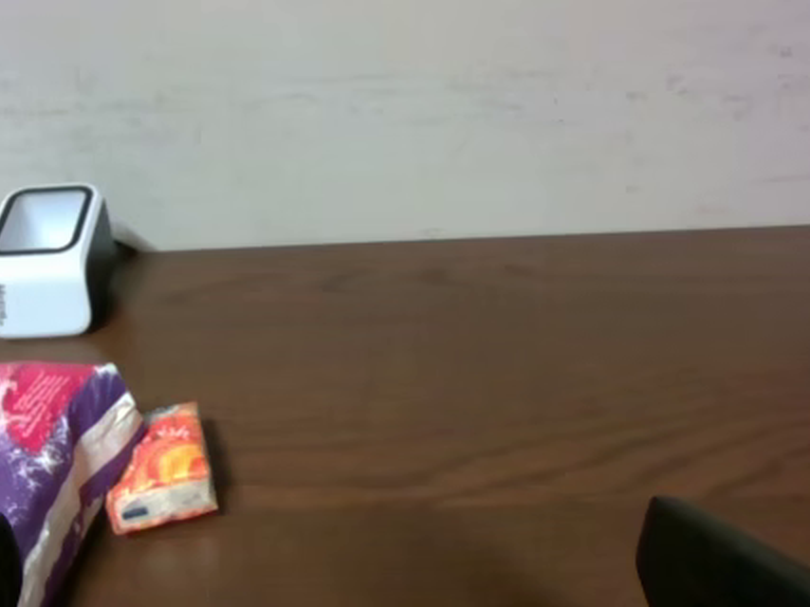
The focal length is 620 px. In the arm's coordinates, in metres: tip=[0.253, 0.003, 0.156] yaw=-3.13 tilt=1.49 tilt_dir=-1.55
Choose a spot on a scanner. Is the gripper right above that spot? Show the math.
Scanner: pixel (40, 260)
Going straight down, the gripper lands: below the image
Gap right in the image: about -0.212 m
Gap up in the image: about 0.356 m
Image right, in the arm's axes = (cos(yaw), sin(yaw)) = (cos(-3.13), sin(-3.13)) = (-1.000, -0.012)
Image up, in the arm's axes = (-sin(yaw), cos(yaw)) = (0.012, -1.000)
Move = gap right * image right + gap up * image up = -0.212 * (-1.000, -0.012) + 0.356 * (0.012, -1.000) = (0.216, -0.353) m
Target = tip + move = (0.253, 0.003) + (0.216, -0.353) = (0.469, -0.350) m
Length of the move = sqrt(0.216^2 + (-0.353)^2) = 0.414 m
Lined up (within 0.02 m)? 0.414 >= 0.02, so no
